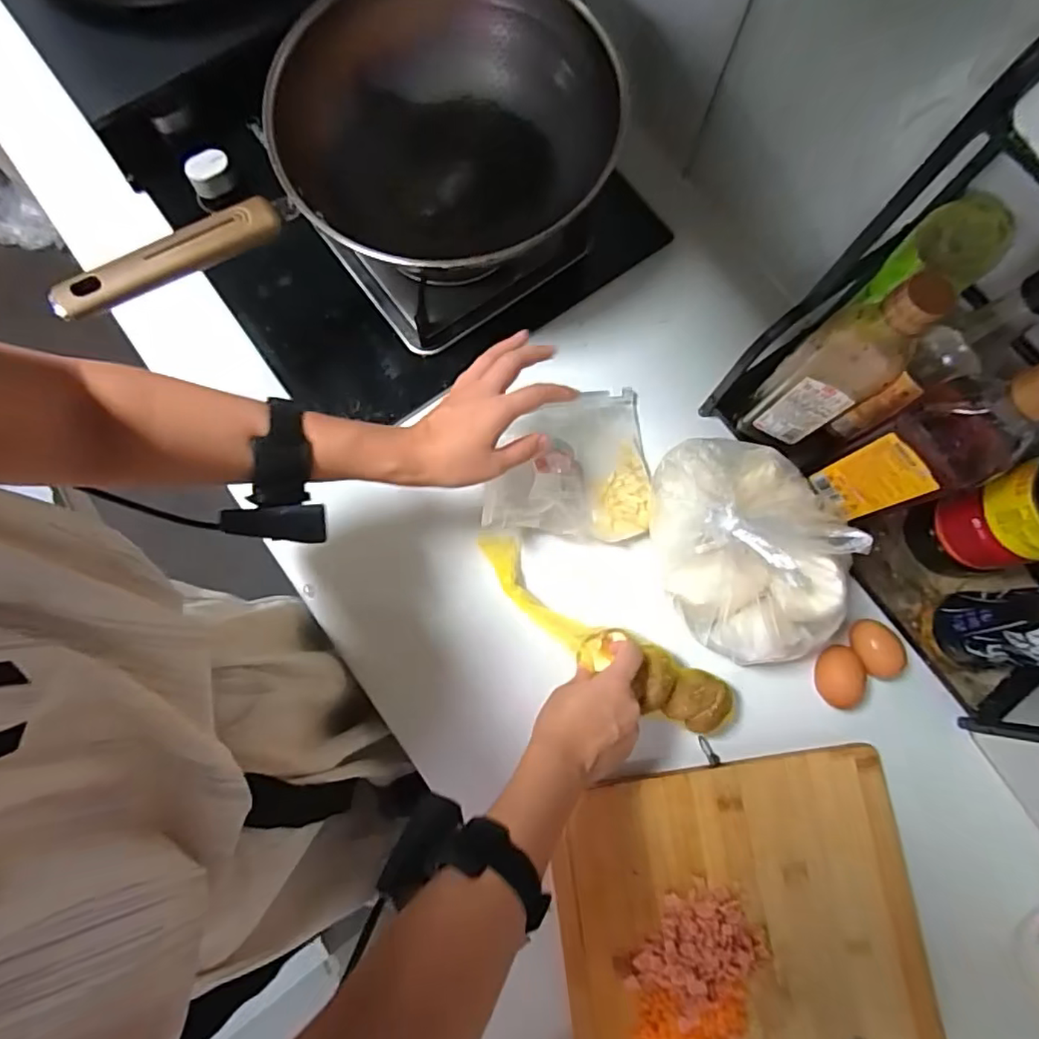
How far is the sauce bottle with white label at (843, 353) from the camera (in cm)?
47.2
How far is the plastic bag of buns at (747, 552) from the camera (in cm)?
51.4
